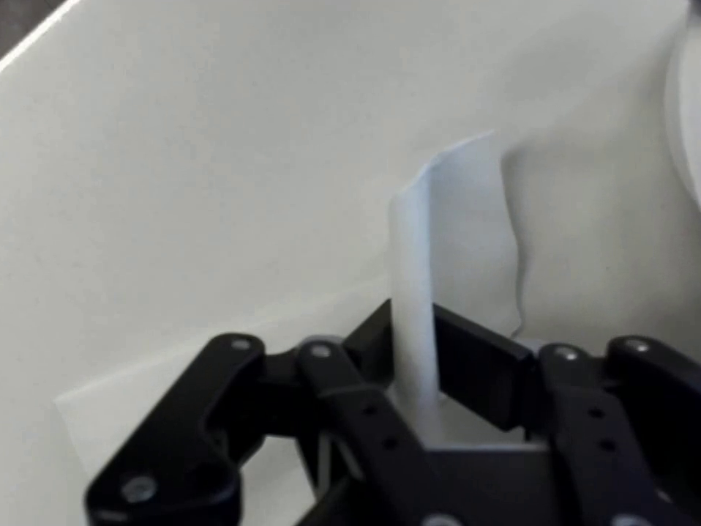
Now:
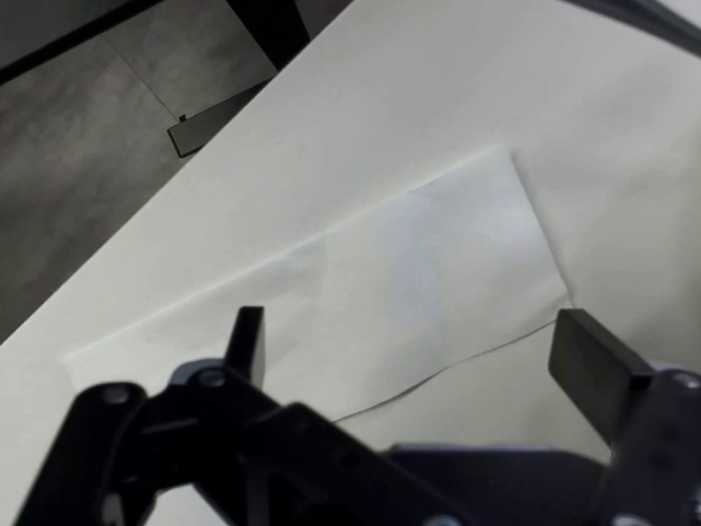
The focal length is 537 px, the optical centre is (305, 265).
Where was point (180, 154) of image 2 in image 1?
hidden
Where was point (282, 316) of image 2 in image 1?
[137, 264]
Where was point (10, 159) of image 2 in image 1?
out of view
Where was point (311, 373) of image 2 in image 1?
[173, 339]
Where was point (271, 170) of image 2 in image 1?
[125, 65]
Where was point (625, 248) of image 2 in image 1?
[567, 194]
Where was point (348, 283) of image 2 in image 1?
[224, 223]
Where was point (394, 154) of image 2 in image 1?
[289, 54]
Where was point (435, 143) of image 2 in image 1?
[343, 43]
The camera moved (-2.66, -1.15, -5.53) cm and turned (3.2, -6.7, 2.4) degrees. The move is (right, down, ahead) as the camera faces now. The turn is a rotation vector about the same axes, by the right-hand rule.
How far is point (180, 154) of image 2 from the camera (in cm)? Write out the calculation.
Match in image 1: hidden, so can't triangulate
Estimated depth ≈ 113.1 cm
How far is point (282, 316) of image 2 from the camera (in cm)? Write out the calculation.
Match in image 1: (137, 264)
Lens distortion: small
Without the rotation = (137, 264) rotated by (-3.2, 6.7, -2.4) degrees = (204, 299)
Shift in x = 204 - 282 = -78 px
Pixels from centre = 204 - 305 = -101 px
Depth = (focal length × move right - pixels from centre × move ahead) / shift = (537 × (-2.66) - (-101) × (-5.53)) / (-78) = (-1428.42 - 558.53) / (-78) = -1986.95 / (-78) = 25.5 cm
